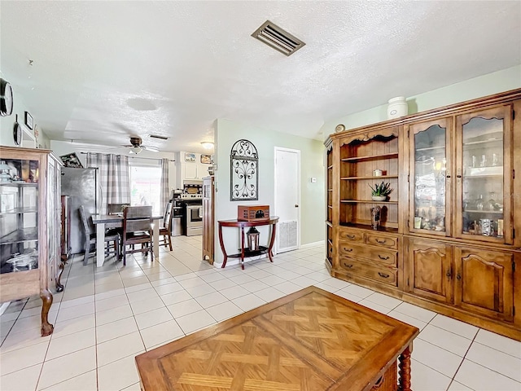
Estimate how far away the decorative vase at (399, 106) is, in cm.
295.5
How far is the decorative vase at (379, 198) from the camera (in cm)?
325.1
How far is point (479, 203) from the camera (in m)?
2.37
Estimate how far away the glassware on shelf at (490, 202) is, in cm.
230.7
